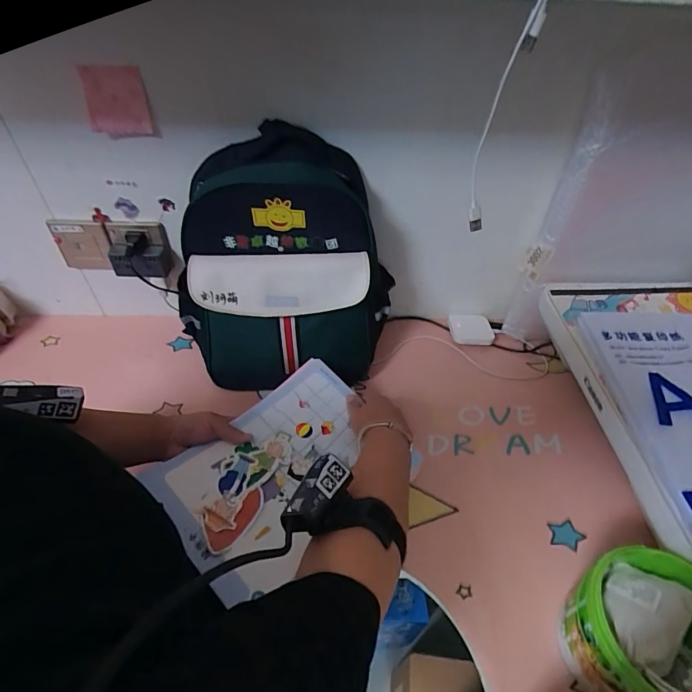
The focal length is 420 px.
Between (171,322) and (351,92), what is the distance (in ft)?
1.73

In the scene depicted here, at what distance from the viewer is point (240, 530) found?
450 millimetres

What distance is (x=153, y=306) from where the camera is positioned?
2.539ft

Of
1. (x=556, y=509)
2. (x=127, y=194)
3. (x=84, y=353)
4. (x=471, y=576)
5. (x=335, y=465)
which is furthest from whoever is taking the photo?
(x=84, y=353)

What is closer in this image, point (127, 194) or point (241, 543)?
point (241, 543)

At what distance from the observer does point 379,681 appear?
3.497 ft

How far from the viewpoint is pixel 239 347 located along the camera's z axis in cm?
64.0

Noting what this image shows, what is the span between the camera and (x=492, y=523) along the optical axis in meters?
0.55

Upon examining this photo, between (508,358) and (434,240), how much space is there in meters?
0.25

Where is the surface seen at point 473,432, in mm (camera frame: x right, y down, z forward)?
(198, 134, 650)

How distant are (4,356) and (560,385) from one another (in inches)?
38.66

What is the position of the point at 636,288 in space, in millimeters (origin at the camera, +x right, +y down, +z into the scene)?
(466, -92, 670)

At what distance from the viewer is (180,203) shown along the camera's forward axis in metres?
0.64

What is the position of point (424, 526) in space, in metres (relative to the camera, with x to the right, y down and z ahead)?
(0.103, 0.238, 0.551)

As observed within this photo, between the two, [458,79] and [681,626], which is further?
[458,79]

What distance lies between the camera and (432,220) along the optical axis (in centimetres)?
69.9

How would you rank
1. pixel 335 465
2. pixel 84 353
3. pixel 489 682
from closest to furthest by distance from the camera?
pixel 335 465 < pixel 489 682 < pixel 84 353

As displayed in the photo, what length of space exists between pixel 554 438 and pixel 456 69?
54.1 centimetres

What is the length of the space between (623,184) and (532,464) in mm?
429

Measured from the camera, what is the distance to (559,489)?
597mm

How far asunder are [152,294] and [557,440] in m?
0.72

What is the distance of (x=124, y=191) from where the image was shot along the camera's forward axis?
63.2 cm

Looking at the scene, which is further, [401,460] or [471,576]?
[471,576]
